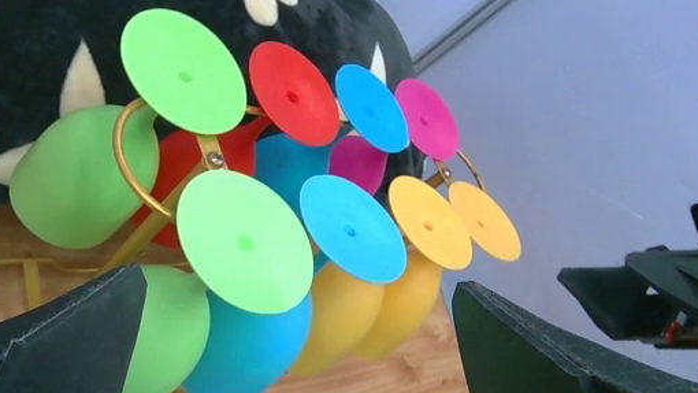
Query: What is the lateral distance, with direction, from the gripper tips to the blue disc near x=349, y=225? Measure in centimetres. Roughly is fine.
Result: 3 cm to the right
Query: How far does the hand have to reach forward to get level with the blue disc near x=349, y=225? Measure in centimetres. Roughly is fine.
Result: about 11 cm
